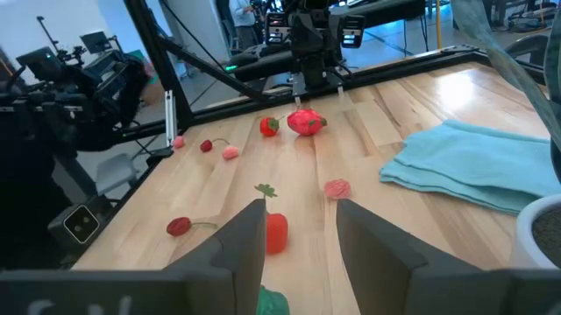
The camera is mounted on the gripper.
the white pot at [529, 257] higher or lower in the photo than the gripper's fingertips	lower
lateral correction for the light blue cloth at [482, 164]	right
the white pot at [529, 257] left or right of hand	right
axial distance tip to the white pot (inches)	1.2
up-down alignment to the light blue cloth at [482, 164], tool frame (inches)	down by 2.5
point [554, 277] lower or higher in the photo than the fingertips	lower
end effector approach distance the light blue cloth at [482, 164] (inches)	7.9
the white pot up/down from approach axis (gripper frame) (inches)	down by 2.0
